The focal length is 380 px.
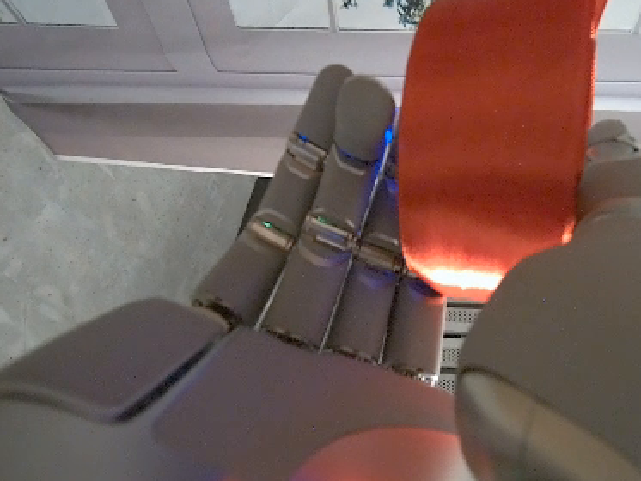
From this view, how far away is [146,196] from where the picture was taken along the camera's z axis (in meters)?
1.098

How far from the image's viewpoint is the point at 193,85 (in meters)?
0.582

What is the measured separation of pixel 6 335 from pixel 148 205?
0.411m

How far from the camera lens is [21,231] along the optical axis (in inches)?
31.85

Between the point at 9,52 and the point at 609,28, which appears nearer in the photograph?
the point at 609,28

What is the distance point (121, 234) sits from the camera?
3.337 ft

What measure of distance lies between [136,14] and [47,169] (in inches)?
17.65

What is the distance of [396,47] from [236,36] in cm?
19.3

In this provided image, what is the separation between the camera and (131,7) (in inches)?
20.59

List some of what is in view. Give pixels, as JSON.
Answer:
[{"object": "wide red ribbon", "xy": [502, 112]}]

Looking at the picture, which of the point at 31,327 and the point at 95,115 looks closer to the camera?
the point at 95,115

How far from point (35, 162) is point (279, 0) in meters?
0.600

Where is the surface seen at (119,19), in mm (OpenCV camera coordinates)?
(-230, -243, 540)

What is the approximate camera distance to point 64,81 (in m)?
0.640

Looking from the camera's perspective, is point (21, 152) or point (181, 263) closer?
point (21, 152)

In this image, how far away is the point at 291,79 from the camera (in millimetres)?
530

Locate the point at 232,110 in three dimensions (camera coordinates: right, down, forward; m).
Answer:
(-0.116, -0.169, 0.599)

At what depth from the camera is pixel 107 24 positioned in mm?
551
